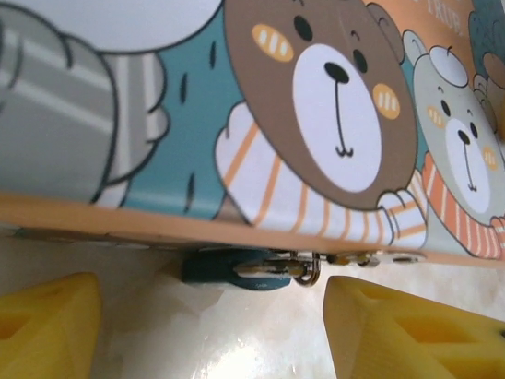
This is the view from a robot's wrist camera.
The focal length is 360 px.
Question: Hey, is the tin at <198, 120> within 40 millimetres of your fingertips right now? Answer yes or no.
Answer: No.

